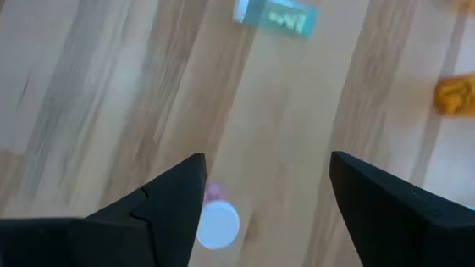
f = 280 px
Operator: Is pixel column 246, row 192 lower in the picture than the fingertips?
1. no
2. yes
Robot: 2. yes
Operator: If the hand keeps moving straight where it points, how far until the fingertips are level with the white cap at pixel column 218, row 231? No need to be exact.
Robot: 3 cm
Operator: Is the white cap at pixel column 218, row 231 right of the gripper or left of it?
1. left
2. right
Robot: 1. left
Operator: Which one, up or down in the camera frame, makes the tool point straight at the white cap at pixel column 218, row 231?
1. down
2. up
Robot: 1. down
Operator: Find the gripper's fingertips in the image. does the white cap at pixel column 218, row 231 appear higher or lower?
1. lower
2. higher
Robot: 1. lower
